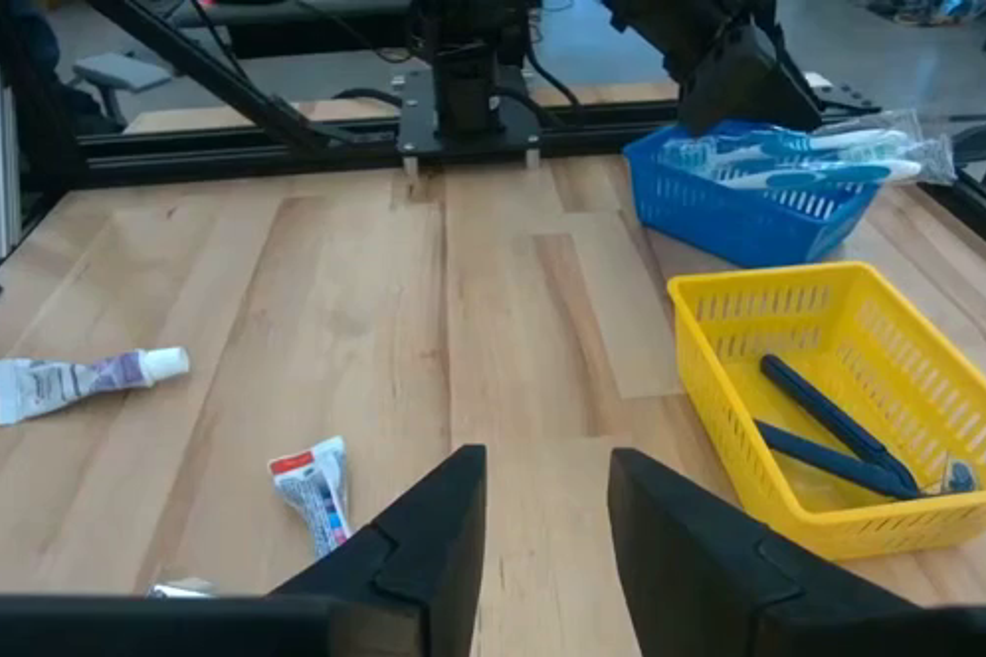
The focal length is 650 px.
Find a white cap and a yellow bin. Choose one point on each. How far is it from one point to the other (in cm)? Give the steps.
White cap: at (163, 363), depth ≈ 35.7 cm
Yellow bin: at (824, 315), depth ≈ 35.5 cm
Offset in the image plane ≈ 36.9 cm
Depth offset = 35.7 − 35.5 = 0.2 cm
Total distance = √(offset in the image plane² + depth offset²) = √(36.9² + 0.2²) = 36.9 cm
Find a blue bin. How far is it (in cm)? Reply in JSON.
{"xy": [767, 228], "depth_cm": 40.9}
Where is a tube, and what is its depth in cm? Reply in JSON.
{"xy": [40, 386], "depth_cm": 34.7}
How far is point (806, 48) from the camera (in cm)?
335.2
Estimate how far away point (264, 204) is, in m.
0.528
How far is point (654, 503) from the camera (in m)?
0.083
